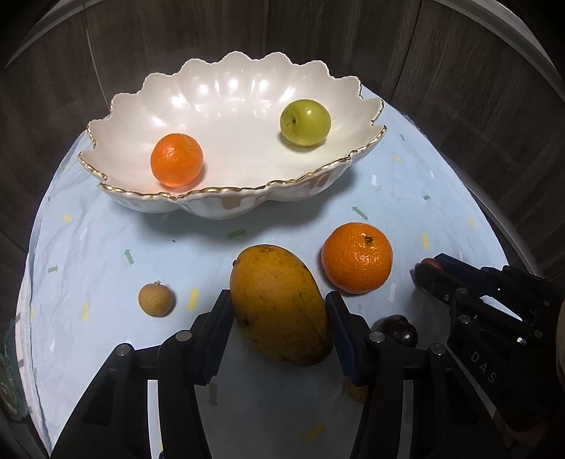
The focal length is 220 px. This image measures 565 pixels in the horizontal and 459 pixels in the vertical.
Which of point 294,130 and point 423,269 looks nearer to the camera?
point 423,269

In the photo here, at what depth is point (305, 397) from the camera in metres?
0.10

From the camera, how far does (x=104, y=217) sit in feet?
0.50

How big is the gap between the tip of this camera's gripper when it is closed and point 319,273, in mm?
33

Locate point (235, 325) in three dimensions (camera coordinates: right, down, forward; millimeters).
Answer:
(-27, 53, 123)

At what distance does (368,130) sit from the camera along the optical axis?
0.15 meters

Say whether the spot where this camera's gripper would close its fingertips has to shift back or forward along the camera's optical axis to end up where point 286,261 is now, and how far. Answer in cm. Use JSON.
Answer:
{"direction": "back", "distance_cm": 1.8}

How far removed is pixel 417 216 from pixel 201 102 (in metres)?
0.29

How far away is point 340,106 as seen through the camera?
0.653 feet

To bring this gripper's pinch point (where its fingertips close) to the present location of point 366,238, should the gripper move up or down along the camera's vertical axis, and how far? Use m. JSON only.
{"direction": "up", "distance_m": 0.035}

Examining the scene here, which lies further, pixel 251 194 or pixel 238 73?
pixel 238 73

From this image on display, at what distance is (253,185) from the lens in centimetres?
17.2

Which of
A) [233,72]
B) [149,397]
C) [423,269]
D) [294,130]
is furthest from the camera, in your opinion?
[233,72]

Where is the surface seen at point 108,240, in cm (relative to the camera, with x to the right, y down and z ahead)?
(-14.6, 0.2, 14.3)

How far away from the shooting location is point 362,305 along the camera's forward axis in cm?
13.3

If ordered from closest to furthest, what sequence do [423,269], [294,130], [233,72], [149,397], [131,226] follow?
1. [149,397]
2. [423,269]
3. [131,226]
4. [294,130]
5. [233,72]

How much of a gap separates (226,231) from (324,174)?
85 millimetres

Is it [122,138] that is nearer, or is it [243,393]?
[243,393]

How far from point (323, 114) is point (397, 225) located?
0.387ft

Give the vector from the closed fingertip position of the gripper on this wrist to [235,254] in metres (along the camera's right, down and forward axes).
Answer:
(-0.030, -0.024, 0.018)

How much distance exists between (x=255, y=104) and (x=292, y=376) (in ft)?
0.96

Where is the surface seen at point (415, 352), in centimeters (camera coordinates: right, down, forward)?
(5.4, 4.5, 6.4)

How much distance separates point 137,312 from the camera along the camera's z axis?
0.12m

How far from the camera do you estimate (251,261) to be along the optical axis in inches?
4.38

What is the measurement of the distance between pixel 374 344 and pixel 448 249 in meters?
0.15

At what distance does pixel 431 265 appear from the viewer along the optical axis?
0.414 ft

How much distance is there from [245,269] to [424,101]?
17.56 inches
